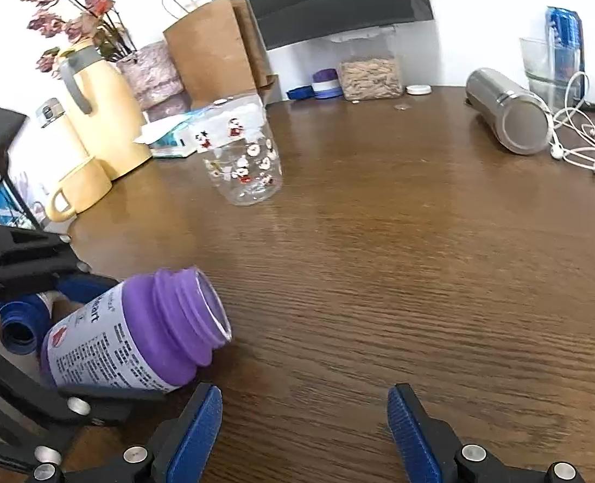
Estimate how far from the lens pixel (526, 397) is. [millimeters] The camera is 108mm from pixel (526, 397).
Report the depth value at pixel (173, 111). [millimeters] Pixel (173, 111) sits about 710mm away.
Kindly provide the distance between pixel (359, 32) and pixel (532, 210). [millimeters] It comes to 370mm.
